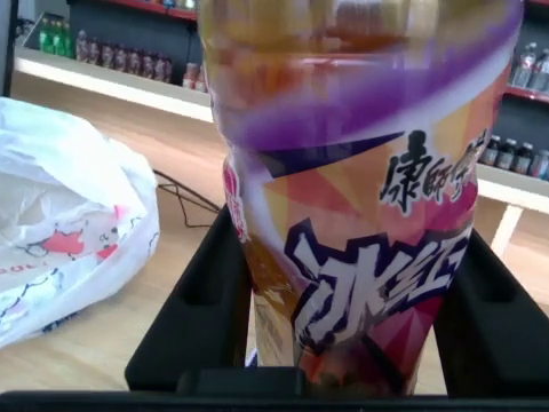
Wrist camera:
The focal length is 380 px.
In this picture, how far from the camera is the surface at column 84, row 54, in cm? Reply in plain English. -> I'd say 200.7 cm.
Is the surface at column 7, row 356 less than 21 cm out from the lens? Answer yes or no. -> no
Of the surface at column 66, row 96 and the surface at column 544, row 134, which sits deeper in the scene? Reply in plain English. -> I'd go with the surface at column 544, row 134.
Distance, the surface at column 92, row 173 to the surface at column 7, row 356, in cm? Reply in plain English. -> It comes to 22.1 cm.
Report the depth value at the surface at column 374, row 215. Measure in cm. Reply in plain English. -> I'd say 6.9 cm.
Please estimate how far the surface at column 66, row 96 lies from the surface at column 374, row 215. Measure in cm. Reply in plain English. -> The distance is about 75.5 cm.
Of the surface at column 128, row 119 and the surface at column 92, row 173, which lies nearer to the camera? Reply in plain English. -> The surface at column 92, row 173 sits closer.
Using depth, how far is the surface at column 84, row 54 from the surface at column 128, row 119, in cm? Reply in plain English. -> It's about 164.2 cm.
